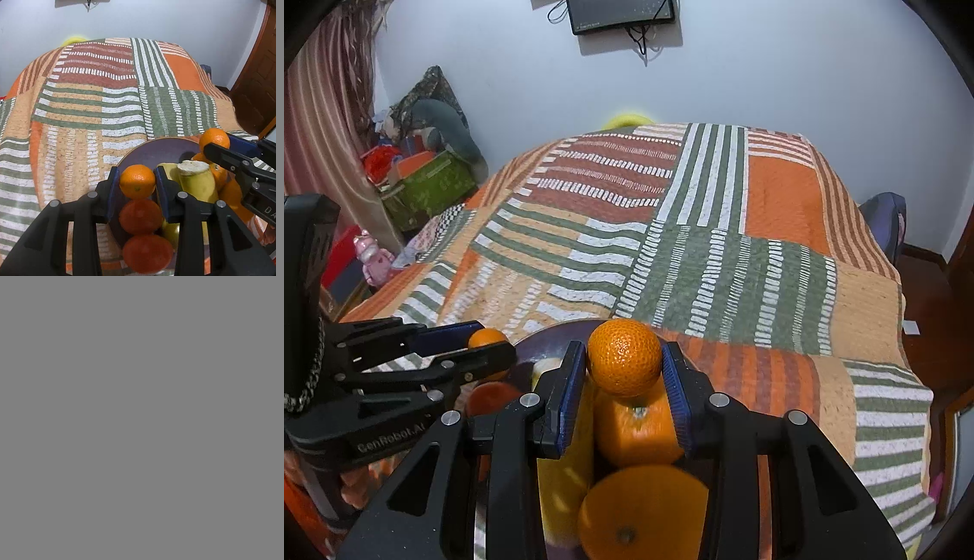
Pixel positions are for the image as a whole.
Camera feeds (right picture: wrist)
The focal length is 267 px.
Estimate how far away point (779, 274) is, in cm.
23.0
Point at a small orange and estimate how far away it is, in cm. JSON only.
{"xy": [623, 364], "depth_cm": 10.4}
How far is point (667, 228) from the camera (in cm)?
29.1
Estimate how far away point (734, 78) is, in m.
0.718
